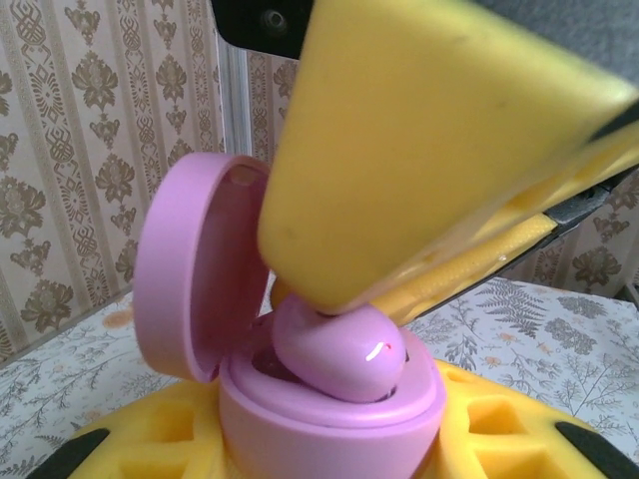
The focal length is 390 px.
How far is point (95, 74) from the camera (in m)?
0.52
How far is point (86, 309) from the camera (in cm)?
56.5
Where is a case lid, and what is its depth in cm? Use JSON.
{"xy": [183, 346], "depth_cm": 5.3}
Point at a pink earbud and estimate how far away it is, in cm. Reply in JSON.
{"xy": [349, 354], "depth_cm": 5.3}
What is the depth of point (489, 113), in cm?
3.6
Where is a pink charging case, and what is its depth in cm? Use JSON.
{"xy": [176, 291], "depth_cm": 5.0}
